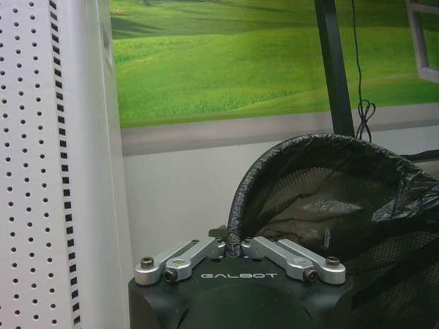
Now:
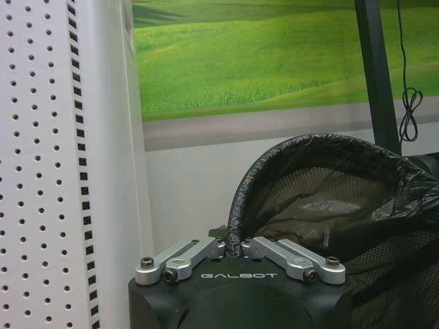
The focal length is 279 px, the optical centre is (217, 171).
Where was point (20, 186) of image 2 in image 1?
[10, 189]
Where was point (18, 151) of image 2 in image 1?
[8, 159]
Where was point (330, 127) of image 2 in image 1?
[298, 133]
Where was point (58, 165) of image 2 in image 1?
[43, 170]
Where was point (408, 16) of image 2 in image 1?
[367, 34]
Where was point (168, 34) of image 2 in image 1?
[147, 46]
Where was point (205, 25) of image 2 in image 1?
[182, 38]
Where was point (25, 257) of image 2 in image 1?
[14, 250]
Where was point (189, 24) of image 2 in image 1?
[167, 36]
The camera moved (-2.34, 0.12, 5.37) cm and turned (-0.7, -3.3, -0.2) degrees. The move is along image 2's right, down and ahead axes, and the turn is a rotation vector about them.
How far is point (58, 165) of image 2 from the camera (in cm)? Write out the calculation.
Match in image 1: (43, 170)
Lens distortion: small
Corrected for the turn = (43, 170) rotated by (0.7, 3.3, 0.2) degrees = (65, 166)
Parallax in x = 65 - 58 = 7 px, too small to triangulate
Depth by eye ≈ 25.7 cm
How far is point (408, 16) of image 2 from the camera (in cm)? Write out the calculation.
Match in image 1: (367, 34)
Lens distortion: small
Corrected for the turn = (367, 34) rotated by (0.7, 3.3, 0.2) degrees = (390, 26)
Parallax in x = 390 - 408 = -18 px
Pixels from centre = 390 - 217 = 173 px
Depth = (focal length * move right - pixels from centre * move ahead) / parallax = (279 * (-2.34) - 173 * 5.37) / (-18) = (-652.86 - 929.01) / (-18) = -1581.87 / (-18) = 87.9 cm
